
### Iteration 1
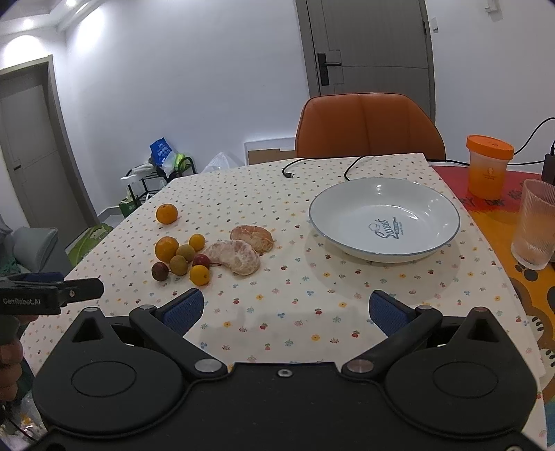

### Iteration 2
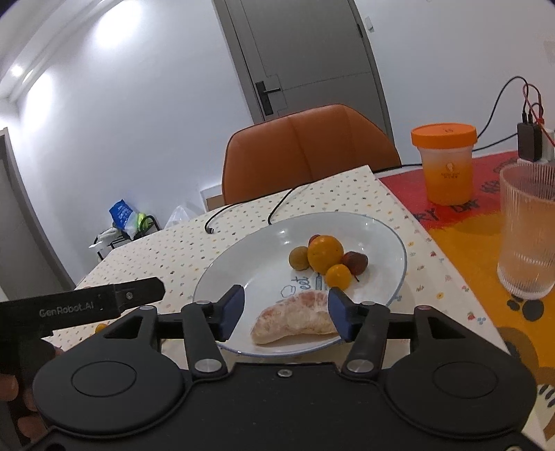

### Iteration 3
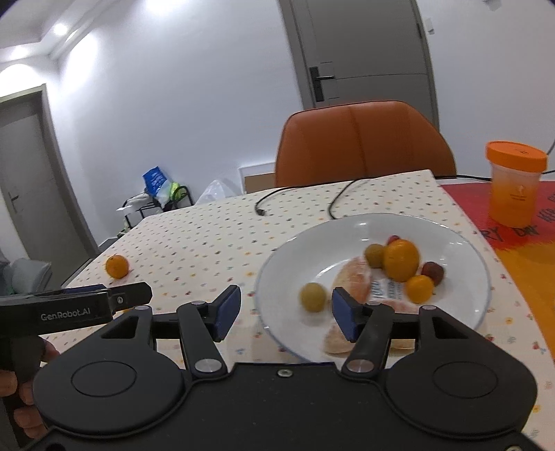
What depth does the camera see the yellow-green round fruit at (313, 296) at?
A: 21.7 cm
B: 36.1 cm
A
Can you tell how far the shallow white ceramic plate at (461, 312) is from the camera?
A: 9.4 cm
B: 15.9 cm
B
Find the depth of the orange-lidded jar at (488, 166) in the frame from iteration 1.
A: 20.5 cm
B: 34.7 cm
B
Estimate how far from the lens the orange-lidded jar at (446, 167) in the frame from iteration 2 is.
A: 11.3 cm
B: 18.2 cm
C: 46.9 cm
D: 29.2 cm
D
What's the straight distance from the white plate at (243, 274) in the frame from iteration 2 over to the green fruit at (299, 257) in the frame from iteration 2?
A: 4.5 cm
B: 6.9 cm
B
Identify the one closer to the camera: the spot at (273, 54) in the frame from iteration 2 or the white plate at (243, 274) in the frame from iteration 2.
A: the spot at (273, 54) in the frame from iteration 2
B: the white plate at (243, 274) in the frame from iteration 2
B
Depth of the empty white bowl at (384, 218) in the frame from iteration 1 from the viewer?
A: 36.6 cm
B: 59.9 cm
A
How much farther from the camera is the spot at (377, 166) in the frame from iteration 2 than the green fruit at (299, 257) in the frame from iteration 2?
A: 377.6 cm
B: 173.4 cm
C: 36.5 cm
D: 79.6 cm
C
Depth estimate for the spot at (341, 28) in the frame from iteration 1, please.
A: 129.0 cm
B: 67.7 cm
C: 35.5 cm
A
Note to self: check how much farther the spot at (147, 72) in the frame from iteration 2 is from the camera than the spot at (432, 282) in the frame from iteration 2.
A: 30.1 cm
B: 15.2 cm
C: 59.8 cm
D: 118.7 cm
D
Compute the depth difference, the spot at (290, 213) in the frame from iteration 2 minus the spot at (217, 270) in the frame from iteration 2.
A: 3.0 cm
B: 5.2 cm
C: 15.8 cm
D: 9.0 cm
C
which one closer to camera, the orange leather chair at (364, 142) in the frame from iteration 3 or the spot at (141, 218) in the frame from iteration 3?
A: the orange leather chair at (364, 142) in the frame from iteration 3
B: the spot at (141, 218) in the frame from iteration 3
A
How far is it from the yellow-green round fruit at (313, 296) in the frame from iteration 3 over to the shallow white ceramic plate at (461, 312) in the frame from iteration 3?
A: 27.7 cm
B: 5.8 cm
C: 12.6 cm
C
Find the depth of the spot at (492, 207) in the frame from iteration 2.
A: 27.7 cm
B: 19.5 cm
A
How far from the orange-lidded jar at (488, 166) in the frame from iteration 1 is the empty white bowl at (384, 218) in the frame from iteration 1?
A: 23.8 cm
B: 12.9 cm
A
